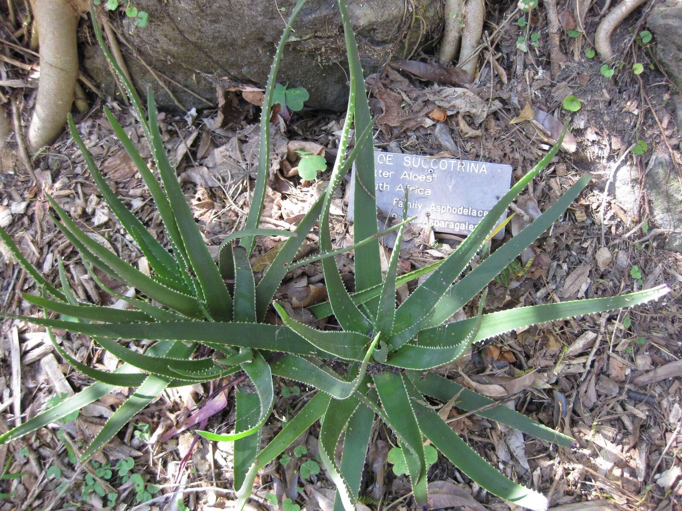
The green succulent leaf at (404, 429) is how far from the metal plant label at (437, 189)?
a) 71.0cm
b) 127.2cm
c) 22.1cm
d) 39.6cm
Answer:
c
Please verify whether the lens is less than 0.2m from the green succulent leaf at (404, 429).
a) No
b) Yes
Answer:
a
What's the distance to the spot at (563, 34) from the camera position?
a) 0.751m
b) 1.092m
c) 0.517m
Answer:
c
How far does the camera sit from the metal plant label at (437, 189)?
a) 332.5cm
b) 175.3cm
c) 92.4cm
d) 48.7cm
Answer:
d
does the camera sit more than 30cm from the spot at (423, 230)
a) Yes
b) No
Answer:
a
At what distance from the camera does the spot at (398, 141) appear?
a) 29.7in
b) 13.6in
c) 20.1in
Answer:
c
